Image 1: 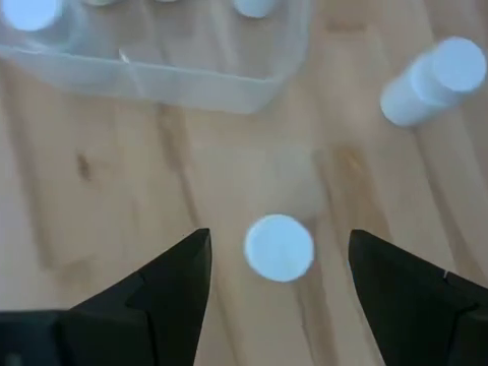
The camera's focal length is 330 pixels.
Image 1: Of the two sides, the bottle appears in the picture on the right.
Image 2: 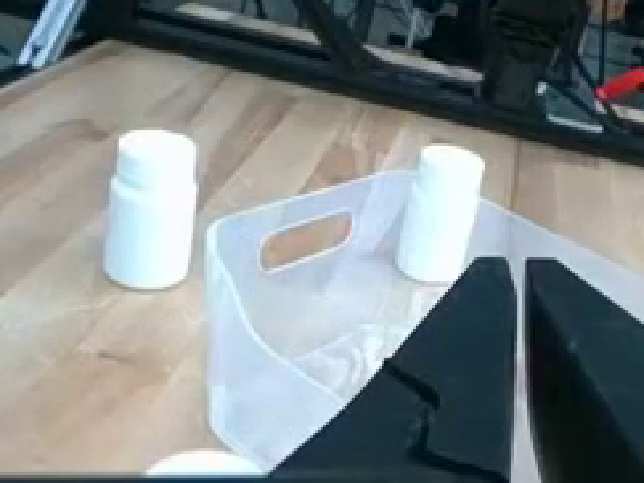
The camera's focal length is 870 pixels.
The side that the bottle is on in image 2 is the left.
